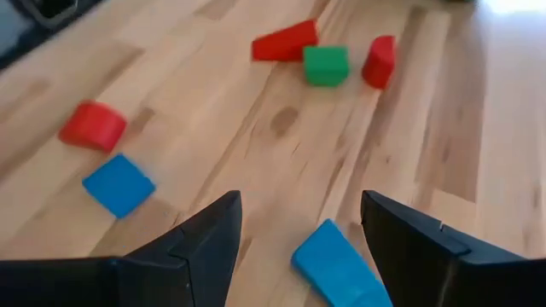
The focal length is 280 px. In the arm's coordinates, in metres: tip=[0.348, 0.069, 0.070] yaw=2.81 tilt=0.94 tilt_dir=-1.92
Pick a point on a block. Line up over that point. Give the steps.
Block: at (336, 261)
Going straight down, the gripper lands at: (290, 253)
Gap right in the image ≈ 0.025 m
Gap up in the image ≈ -0.008 m
Image right, in the arm's axes = (cos(yaw), sin(yaw)) = (cos(2.81), sin(2.81)) = (-0.946, 0.326)
Image up, in the arm's axes = (-sin(yaw), cos(yaw)) = (-0.326, -0.946)
Move = gap right * image right + gap up * image up = 0.025 * (-0.946, 0.326) + (-0.008) * (-0.326, -0.946) = (-0.021, 0.016) m
New position = tip + move = (0.348, 0.069) + (-0.021, 0.016) = (0.327, 0.085) m
Distance to move = sqrt((-0.021)^2 + 0.016^2) = 0.026 m
Lined up already (within 0.02 m)? 0.026 >= 0.02, so no
